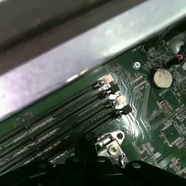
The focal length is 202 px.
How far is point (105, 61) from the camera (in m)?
0.038
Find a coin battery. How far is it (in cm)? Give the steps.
Pixel: (160, 78)
Opposite edges: (148, 78), (172, 78)
Size in pixels = 172 - 148 = 24 px
Actual size ≈ 2.3 cm
Distance = focal length · actual size / size in pixels = 202 · 2.3 / 24 = 19.4 cm
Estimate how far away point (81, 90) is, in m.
0.186
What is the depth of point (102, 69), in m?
0.196
